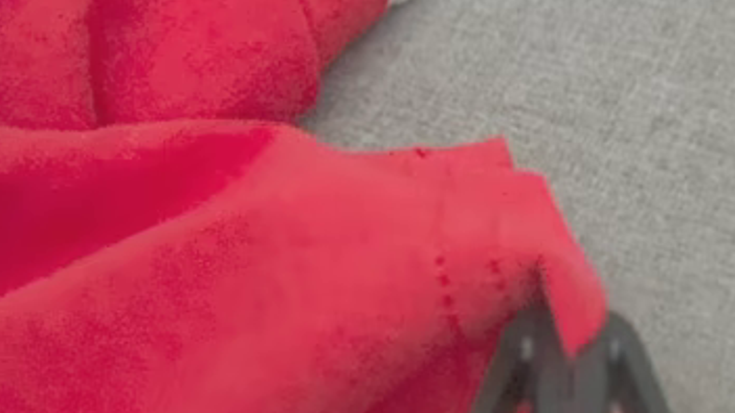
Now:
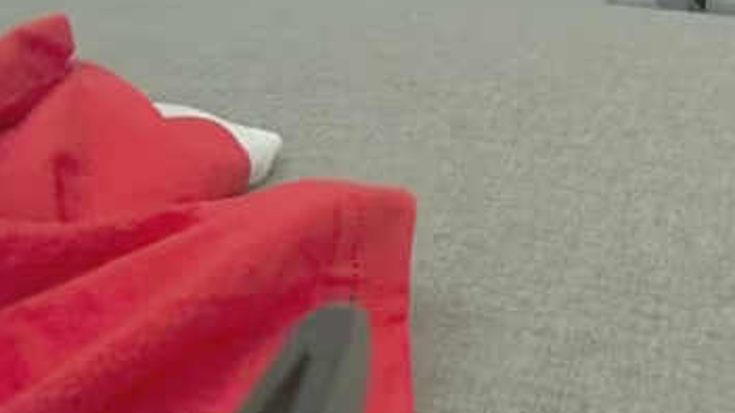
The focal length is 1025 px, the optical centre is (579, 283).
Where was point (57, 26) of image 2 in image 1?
out of view
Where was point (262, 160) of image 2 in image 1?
out of view
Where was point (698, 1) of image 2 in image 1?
out of view
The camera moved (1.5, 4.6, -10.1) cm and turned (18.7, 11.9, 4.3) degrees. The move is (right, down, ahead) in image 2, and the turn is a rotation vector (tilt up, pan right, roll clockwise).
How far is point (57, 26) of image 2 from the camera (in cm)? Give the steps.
Same point in image 1: out of view, so can't triangulate
Depth by eye ≈ 27.4 cm
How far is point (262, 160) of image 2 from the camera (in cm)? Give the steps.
Same point in image 1: out of view, so can't triangulate
Depth by eye ≈ 30.8 cm
